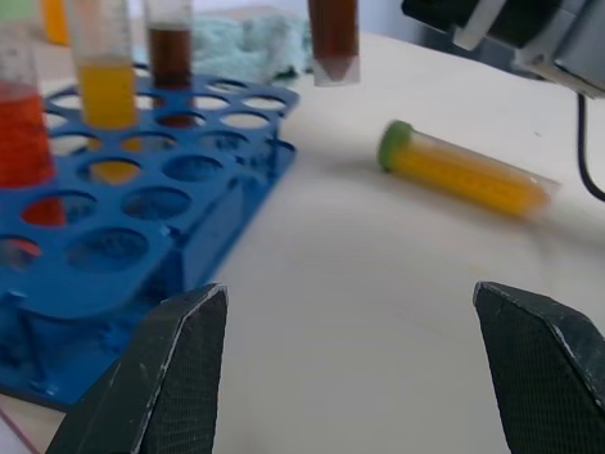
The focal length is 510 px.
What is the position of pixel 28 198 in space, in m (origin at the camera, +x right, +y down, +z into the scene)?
(-0.108, -0.011, 0.199)

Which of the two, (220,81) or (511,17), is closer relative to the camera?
(511,17)

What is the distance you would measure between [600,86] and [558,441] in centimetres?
24.6

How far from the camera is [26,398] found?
17.0cm

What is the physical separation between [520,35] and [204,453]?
255 mm

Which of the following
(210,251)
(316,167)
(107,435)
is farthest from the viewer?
(316,167)

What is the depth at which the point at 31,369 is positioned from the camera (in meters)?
0.175

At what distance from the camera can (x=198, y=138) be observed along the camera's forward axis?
0.266m

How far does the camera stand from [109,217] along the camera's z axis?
19.1 centimetres

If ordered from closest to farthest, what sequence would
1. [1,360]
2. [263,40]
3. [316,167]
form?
1. [1,360]
2. [316,167]
3. [263,40]

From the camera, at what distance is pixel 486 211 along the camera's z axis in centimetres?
31.9

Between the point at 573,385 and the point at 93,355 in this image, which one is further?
the point at 93,355

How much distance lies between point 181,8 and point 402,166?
6.60 inches

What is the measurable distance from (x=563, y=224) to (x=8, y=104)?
11.90 inches

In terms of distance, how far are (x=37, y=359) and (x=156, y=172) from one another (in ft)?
0.308

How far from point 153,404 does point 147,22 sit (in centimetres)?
29.2

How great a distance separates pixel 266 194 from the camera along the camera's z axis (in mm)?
304

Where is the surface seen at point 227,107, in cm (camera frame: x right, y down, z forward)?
(-4.4, -7.0, 30.3)

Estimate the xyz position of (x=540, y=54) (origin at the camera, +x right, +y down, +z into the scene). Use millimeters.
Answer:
(122, -88, 262)

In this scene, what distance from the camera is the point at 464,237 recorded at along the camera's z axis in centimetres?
28.9

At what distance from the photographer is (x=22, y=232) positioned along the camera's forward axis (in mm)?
180

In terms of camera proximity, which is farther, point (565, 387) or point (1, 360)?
point (1, 360)

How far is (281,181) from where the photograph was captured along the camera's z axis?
0.325m
